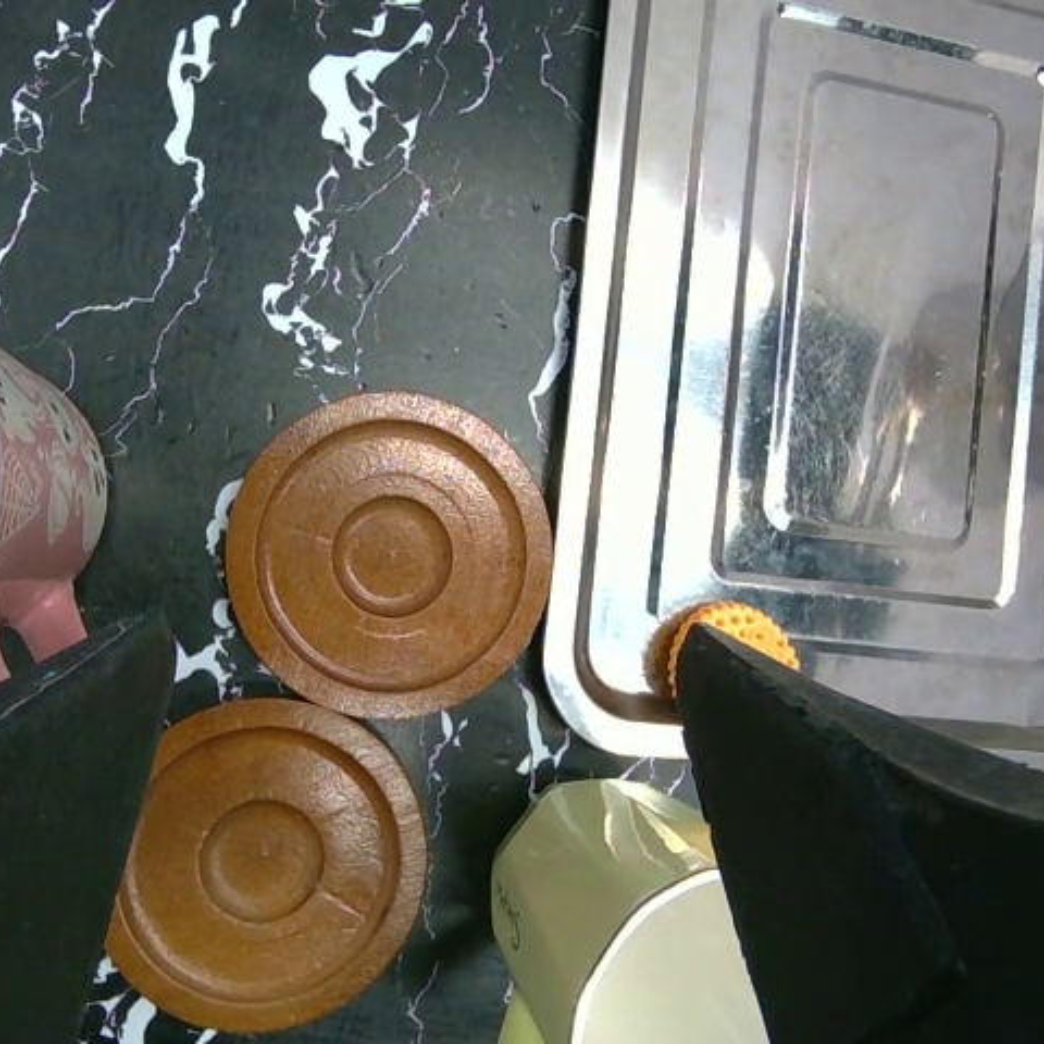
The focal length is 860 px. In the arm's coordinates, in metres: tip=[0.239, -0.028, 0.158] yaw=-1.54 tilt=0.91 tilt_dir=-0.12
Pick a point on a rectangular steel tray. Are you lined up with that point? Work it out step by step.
Rectangular steel tray: pixel (853, 414)
Where the gripper would land, going straight down: (346, 593)
Error right in the picture ≈ 0.194 m
Error up in the picture ≈ 0.067 m
Picture right, in the arm's axes = (cos(yaw), sin(yaw)) = (cos(-1.54), sin(-1.54)) = (0.031, -1.000)
Picture up, in the arm's axes = (-sin(yaw), cos(yaw)) = (1.000, 0.031)
Move = error right × picture right + error up × picture up = 0.194 × (0.031, -1.000) + 0.067 × (1.000, 0.031) = (0.073, -0.192) m
Goal = tip + move = (0.239, -0.028) + (0.073, -0.192) = (0.312, -0.220) m
Distance to move = √(0.073² + (-0.192)²) = 0.205 m
Lined up (within 0.02 m)? 0.205 ≥ 0.02, so no
